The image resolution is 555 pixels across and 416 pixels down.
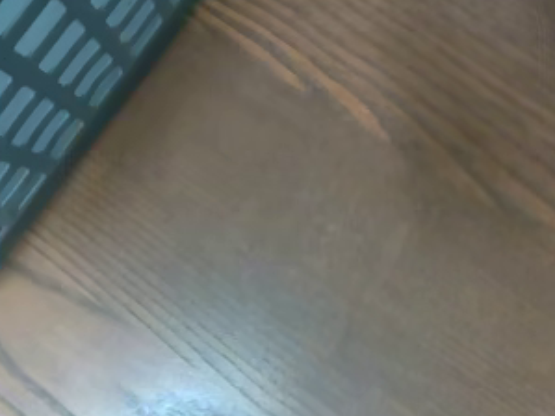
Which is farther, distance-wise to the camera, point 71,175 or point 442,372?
point 71,175

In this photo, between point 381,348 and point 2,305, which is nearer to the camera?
point 381,348

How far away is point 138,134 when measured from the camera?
38.8 cm

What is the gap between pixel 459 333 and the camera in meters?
0.356

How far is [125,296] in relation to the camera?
37.7 centimetres

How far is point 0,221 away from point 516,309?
0.989 feet

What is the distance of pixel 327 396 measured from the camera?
359mm

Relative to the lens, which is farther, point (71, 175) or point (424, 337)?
point (71, 175)

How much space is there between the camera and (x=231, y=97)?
0.386m

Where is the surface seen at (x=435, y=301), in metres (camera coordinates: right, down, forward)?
(0.096, 0.057, 0.359)

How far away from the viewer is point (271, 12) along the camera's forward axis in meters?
0.390

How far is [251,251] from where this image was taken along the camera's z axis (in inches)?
14.68

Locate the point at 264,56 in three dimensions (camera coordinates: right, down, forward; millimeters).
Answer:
(-8, -94, 387)

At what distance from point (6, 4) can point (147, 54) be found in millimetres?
142

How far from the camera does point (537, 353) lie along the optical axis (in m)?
0.350

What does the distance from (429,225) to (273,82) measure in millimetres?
132

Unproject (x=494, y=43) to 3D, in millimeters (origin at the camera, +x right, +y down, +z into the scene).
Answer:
(135, -101, 375)

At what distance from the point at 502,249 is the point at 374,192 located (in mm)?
85

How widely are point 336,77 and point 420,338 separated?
0.556 feet

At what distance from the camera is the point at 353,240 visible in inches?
14.49

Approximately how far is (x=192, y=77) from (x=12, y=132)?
135 mm
